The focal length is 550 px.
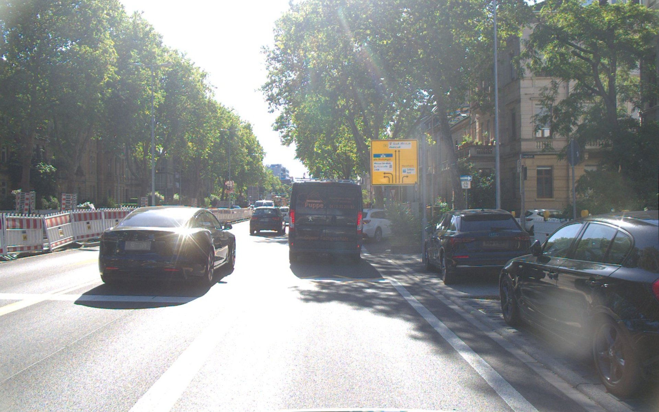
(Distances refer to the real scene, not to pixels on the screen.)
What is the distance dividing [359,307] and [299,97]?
114 ft

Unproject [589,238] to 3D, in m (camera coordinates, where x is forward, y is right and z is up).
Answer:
(5.27, 2.42, -0.33)

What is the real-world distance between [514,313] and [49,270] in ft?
32.6

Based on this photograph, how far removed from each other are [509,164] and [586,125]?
57.6 ft

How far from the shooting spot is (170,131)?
65418mm

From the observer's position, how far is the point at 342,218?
14618mm

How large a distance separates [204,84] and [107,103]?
36535 millimetres

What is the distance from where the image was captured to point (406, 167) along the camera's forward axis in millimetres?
39106

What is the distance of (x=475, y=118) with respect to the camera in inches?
1859

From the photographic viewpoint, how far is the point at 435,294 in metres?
9.88

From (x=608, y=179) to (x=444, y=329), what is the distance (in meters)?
16.1

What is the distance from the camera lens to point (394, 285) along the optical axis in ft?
36.1

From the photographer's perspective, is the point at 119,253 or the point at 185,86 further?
the point at 185,86

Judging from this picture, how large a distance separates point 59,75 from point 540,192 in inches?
1301

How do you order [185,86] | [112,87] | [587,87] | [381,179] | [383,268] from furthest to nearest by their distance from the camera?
1. [185,86]
2. [112,87]
3. [381,179]
4. [587,87]
5. [383,268]

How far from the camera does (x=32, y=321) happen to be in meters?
7.11

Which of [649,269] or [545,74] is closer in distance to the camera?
[649,269]

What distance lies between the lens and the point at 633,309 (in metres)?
4.16

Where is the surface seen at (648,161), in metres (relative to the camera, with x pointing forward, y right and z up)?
(20.18, 11.42, 1.41)

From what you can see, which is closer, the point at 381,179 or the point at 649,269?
the point at 649,269

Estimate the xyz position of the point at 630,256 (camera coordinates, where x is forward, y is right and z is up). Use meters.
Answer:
(4.55, 2.43, -0.42)

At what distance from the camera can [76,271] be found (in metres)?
12.2

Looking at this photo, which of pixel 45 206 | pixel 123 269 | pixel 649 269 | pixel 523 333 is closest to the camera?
pixel 649 269
